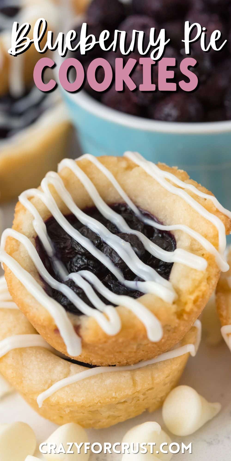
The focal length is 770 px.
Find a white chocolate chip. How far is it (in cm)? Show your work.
Pixel: (187, 410)
Edge pixels: (162, 414), (220, 406)
Size in pixels = √((220 - 162)² + (414 - 406)²) = 59 px
True size ≈ 1.2 cm
Depth = focal length × true size / size in pixels = 770 × 1.2 / 59 = 15.7 cm
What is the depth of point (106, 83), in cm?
19.9
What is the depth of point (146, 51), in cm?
19.2
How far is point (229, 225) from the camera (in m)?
0.15
